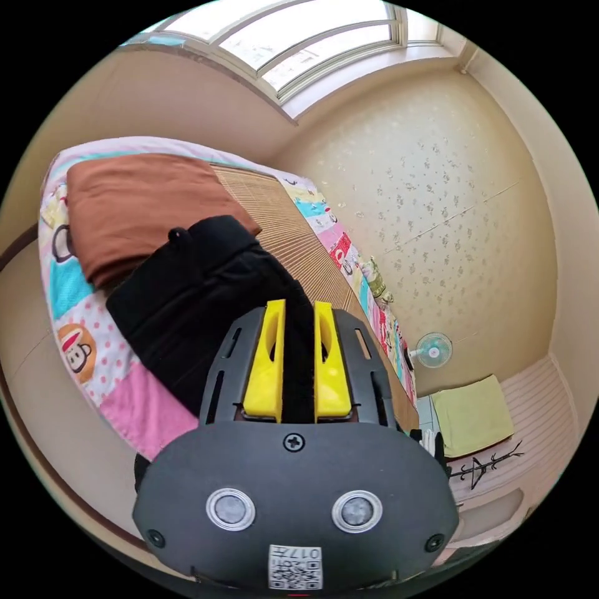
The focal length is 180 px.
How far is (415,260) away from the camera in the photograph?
1.646 meters

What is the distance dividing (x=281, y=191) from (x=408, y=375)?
2.027 meters

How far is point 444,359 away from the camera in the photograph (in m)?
1.559

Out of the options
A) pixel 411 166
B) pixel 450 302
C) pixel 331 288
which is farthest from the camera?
pixel 450 302

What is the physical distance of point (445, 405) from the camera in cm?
198.5

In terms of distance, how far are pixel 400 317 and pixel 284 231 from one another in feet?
6.131

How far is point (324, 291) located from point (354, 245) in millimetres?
1273

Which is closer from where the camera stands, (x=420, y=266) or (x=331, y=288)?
(x=331, y=288)

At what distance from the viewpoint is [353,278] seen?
4.199 feet

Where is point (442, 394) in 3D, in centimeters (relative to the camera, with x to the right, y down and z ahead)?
(234.9, 148.4, 215.9)

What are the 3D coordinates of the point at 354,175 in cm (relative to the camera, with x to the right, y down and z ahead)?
(53.0, -134.1, 147.0)

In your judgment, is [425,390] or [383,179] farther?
[425,390]

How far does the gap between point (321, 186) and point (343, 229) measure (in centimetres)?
54.3

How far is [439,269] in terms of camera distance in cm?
158.2

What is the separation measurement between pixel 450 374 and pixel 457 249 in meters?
1.933

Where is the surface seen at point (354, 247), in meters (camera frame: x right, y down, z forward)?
(0.563, -0.630, 1.792)

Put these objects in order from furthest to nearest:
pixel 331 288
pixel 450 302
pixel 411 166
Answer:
pixel 450 302 > pixel 411 166 > pixel 331 288

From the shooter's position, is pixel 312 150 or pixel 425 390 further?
pixel 425 390

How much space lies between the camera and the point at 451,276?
1554mm

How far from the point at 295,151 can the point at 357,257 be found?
4.543ft

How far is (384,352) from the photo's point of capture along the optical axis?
119.9cm

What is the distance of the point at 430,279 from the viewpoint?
1.667 m

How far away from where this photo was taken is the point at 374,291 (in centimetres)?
163.3
